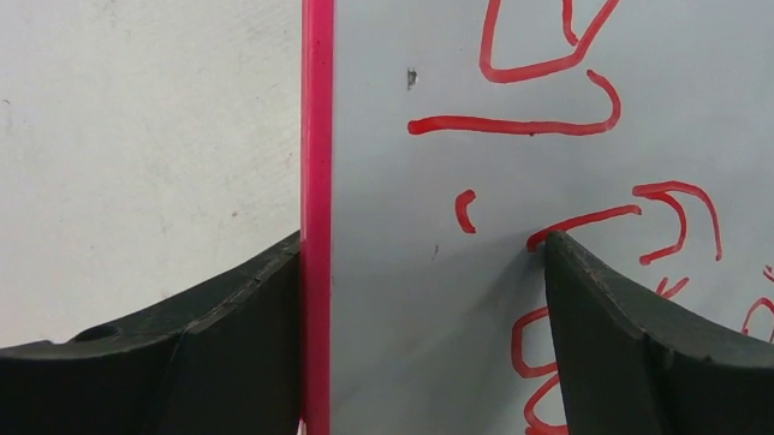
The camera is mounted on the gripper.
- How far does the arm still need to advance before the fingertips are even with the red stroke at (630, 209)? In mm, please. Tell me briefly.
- About 18 millimeters, forward only.
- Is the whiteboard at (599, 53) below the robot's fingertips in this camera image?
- No.
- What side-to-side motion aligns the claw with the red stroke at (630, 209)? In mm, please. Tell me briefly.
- Roughly 62 millimeters right.
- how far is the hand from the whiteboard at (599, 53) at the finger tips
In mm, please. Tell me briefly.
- Approximately 73 millimeters.
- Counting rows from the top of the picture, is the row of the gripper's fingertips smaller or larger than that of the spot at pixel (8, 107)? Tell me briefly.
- The row number is larger for the gripper's fingertips.
